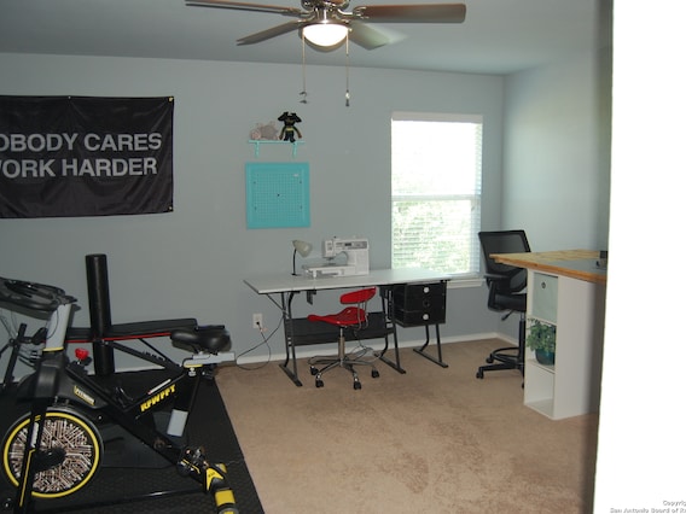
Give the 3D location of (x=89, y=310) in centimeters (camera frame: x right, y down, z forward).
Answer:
(-190, 40, 393)

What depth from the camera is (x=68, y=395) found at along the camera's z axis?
2275mm

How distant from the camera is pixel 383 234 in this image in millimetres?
4768

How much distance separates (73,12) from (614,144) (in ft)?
10.4

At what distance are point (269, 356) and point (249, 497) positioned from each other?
6.75 ft

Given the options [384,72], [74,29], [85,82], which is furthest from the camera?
[384,72]

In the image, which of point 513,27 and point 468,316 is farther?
point 468,316

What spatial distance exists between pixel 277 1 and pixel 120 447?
8.41 feet

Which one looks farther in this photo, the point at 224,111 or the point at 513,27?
the point at 224,111

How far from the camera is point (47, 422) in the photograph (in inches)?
89.7

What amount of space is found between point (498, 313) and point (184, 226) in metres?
3.05

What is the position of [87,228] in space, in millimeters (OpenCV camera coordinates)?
(-1959, -218, 4017)

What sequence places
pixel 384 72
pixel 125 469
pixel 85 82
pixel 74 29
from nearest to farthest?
pixel 125 469 → pixel 74 29 → pixel 85 82 → pixel 384 72

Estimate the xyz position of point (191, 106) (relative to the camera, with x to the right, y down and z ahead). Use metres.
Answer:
(-1.20, -1.19, 4.16)

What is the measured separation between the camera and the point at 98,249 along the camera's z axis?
405 cm

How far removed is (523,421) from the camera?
130 inches

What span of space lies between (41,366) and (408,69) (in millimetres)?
3700

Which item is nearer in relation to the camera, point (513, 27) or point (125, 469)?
point (125, 469)

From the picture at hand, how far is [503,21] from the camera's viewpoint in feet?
10.8

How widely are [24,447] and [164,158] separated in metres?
2.45

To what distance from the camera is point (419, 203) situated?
489cm

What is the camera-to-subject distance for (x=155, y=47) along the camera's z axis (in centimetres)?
368

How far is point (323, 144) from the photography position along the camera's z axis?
452cm
